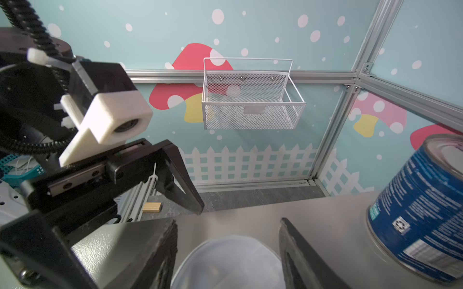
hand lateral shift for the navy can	175 mm to the right
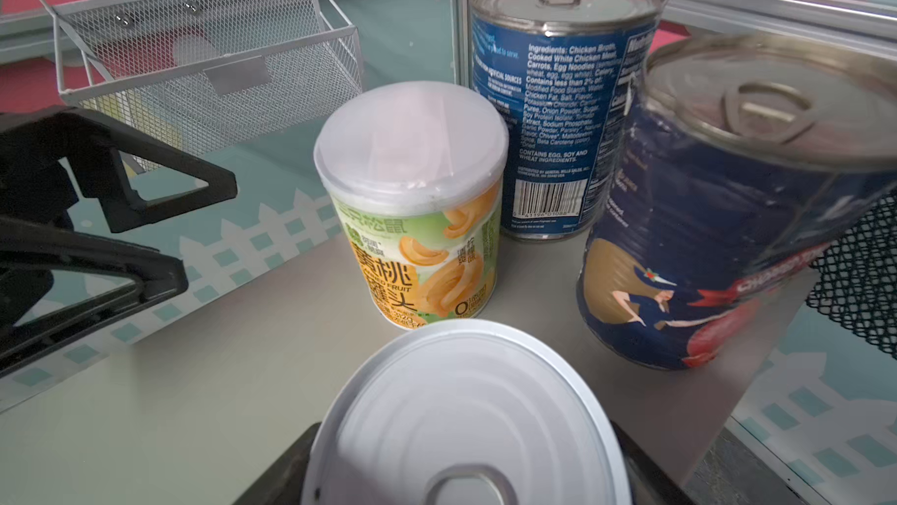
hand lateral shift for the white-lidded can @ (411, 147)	17 mm to the left
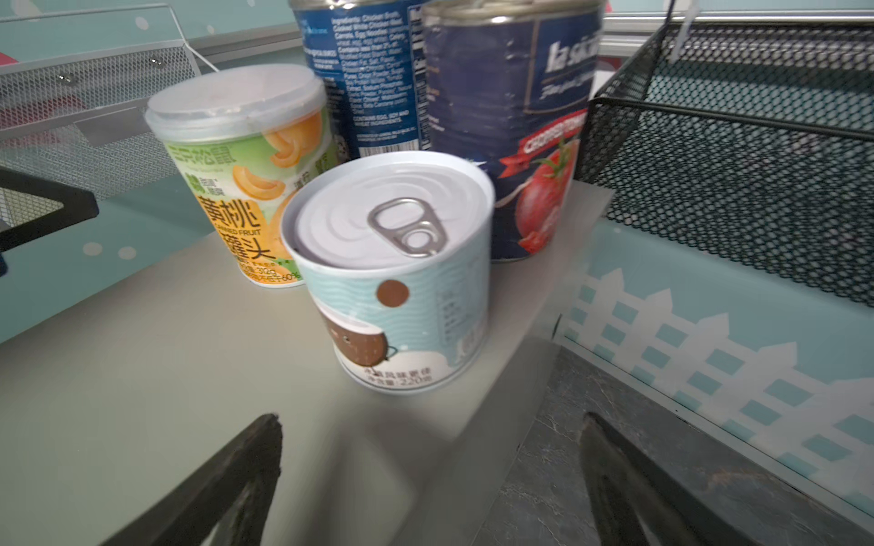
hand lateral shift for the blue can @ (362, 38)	31 mm to the left
